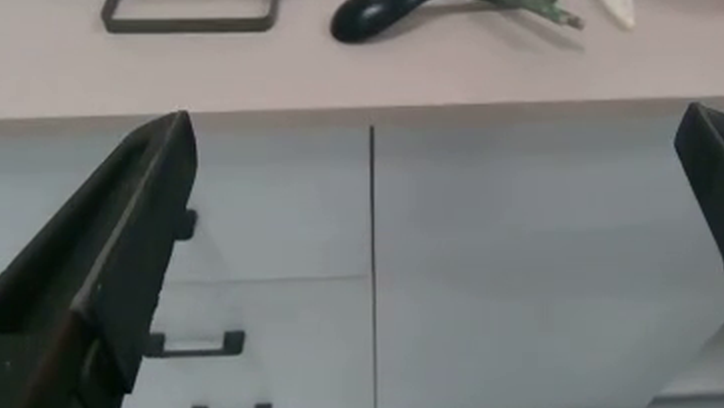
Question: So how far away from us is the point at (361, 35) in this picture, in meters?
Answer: 0.419 meters.

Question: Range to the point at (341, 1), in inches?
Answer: 17.8 inches.

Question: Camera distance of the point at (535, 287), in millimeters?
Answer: 634 millimeters.

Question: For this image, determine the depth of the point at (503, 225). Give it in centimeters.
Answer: 53.7 centimeters.

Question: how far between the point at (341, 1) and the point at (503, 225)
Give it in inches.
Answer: 8.8 inches.

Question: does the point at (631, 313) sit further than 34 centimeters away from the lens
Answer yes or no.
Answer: Yes.

